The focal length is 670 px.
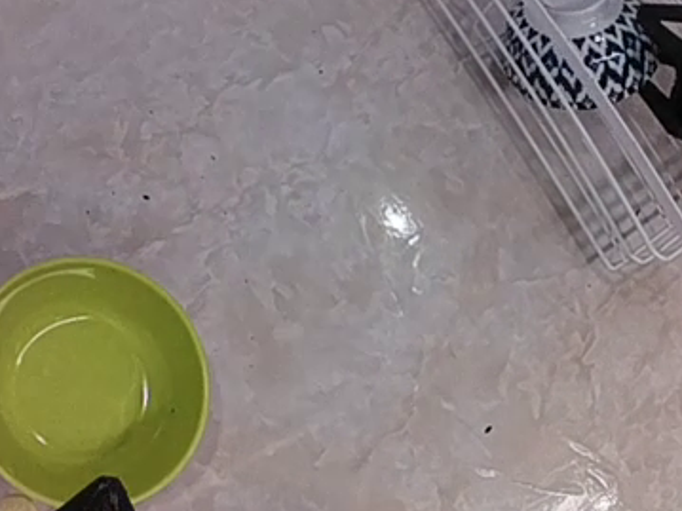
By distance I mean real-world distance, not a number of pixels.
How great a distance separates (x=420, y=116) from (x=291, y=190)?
11.3 cm

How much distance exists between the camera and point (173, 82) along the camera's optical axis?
1.377 feet

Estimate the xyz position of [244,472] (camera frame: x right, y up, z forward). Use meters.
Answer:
(-0.054, -0.119, 0.355)

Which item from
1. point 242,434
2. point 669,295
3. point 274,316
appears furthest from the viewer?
point 669,295

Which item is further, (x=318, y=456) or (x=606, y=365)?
(x=606, y=365)

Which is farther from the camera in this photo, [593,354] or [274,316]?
[593,354]

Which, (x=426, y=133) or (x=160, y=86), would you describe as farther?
(x=426, y=133)

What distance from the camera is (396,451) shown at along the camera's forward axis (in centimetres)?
38.1

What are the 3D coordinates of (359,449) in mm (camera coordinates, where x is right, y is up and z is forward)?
(9, -111, 376)

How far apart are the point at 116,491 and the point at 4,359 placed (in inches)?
8.99

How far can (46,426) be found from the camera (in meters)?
0.302

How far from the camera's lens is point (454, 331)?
0.415 metres

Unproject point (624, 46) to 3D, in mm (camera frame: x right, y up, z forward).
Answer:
(179, 131, 384)

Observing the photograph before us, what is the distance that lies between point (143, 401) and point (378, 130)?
9.36 inches

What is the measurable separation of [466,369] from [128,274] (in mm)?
215

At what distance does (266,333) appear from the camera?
1.260 feet

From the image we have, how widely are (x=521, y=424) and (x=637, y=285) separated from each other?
0.148 m

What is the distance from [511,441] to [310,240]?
177 mm

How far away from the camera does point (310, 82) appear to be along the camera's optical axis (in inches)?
17.58

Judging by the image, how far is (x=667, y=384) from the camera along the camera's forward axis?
0.444 m

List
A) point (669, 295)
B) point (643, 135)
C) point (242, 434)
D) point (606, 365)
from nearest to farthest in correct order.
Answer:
point (242, 434), point (606, 365), point (669, 295), point (643, 135)

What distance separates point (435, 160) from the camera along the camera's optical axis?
0.454 m

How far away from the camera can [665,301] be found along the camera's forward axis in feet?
1.536
